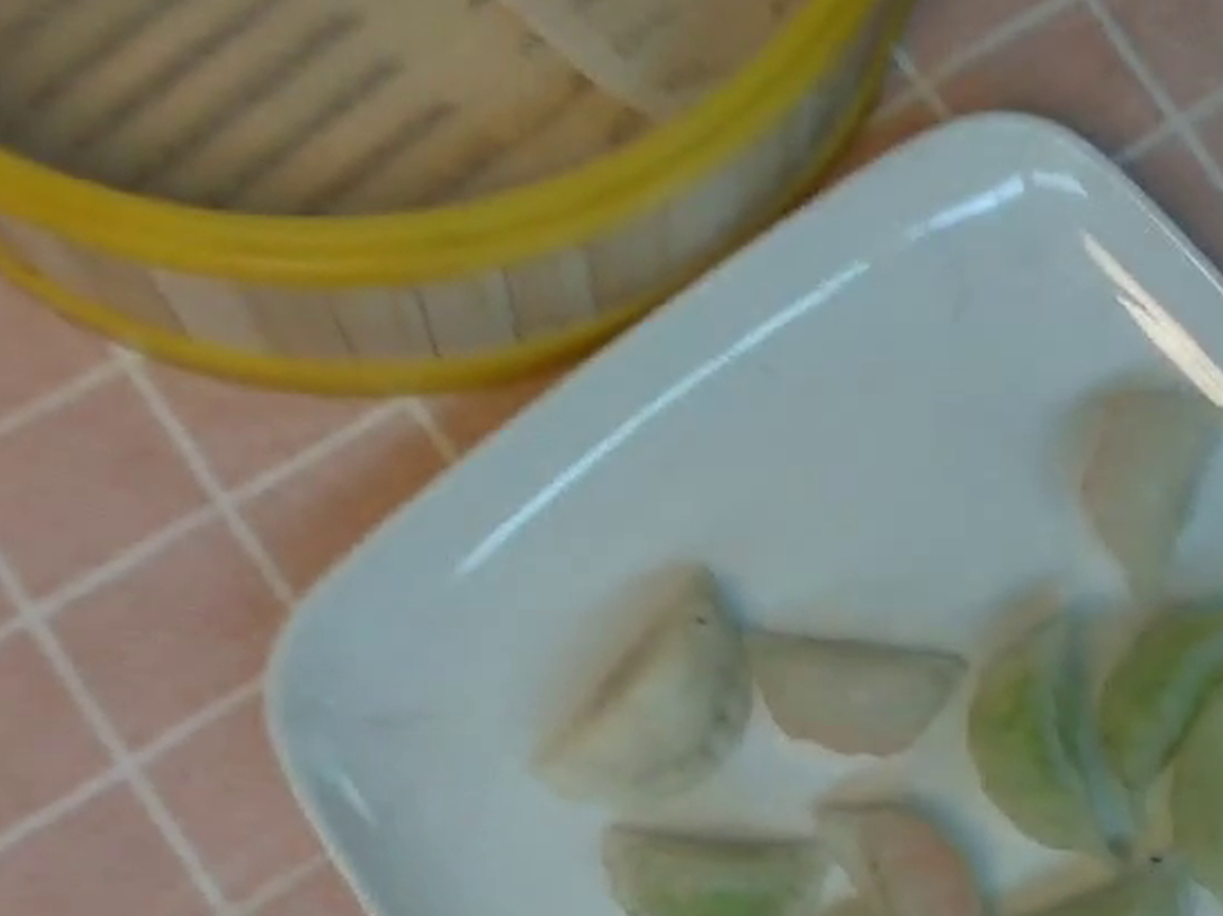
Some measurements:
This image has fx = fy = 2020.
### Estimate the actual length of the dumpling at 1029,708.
1.8 inches

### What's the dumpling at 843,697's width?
1.0 inches

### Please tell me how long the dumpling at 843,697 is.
1.6 inches

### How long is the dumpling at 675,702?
1.9 inches

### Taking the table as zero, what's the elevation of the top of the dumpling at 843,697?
0.6 inches

